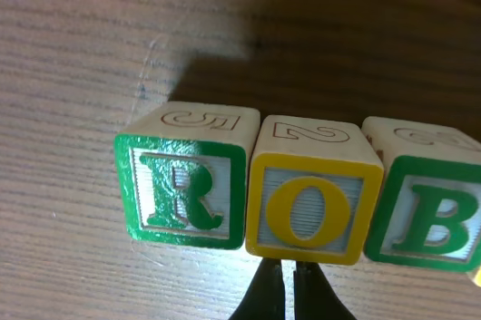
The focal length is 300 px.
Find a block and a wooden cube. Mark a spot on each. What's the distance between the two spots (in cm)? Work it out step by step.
Block: pixel (184, 149), depth ≈ 6.4 cm
Wooden cube: pixel (452, 187), depth ≈ 6.6 cm
Gap in the image plane ≈ 6.0 cm
Depth gap = 6.6 − 6.4 = 0.2 cm
Distance = √(gap in the image plane² + depth gap²) = √(6.0² + 0.2²) = 6.0 cm
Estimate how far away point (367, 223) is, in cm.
6.9
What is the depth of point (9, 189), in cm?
10.8
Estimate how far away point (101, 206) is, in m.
0.110
